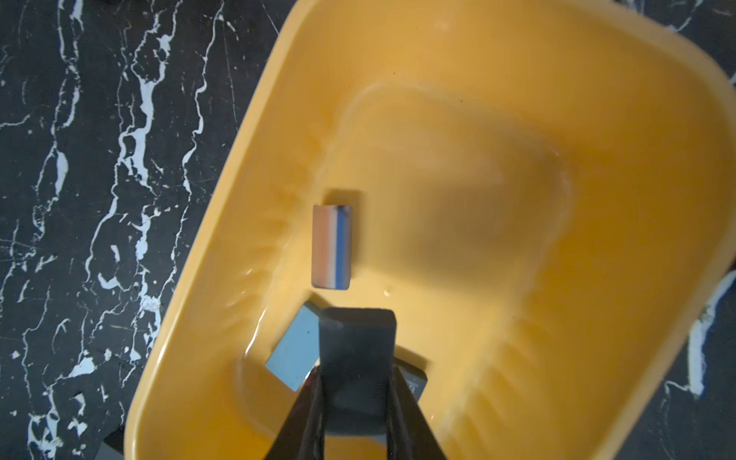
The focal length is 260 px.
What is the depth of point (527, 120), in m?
0.134
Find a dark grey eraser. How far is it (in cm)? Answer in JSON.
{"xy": [356, 342], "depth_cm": 7.6}
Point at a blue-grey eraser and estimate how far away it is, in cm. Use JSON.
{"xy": [292, 354], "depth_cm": 15.3}
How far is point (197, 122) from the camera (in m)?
0.164
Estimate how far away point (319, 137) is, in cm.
13.7
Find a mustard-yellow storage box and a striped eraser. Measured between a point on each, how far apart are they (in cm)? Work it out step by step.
Mustard-yellow storage box: pixel (597, 279), depth ≈ 11.6 cm
Striped eraser: pixel (332, 246), depth ≈ 14.2 cm
Difference across the image ≈ 12.2 cm
Depth difference = 14.2 - 11.6 = 2.6 cm
Straight-line distance = sqrt(difference across the image^2 + depth difference^2) = sqrt(12.2^2 + 2.6^2) = 12.5 cm
